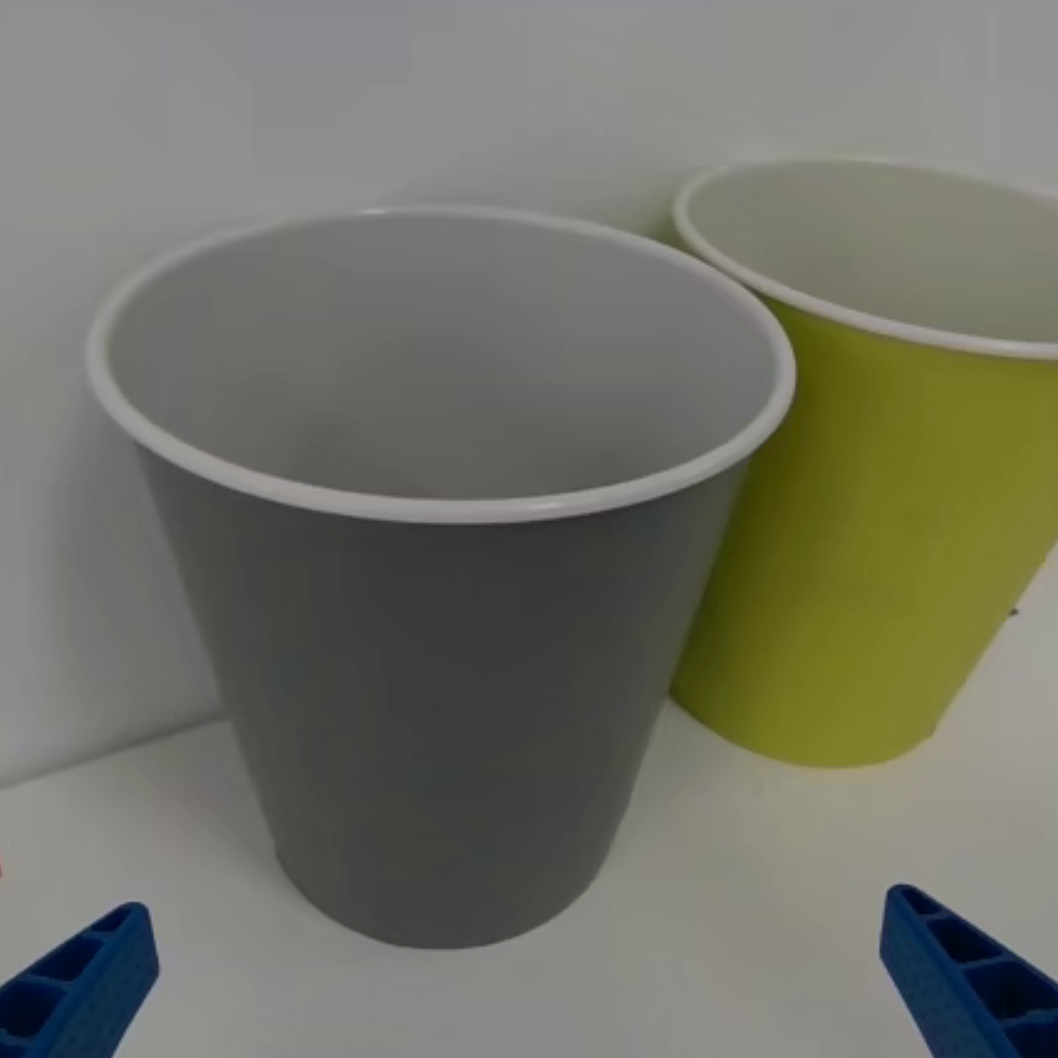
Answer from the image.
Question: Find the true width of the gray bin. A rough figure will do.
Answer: approximately 184 mm

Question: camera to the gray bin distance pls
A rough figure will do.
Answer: approximately 234 mm

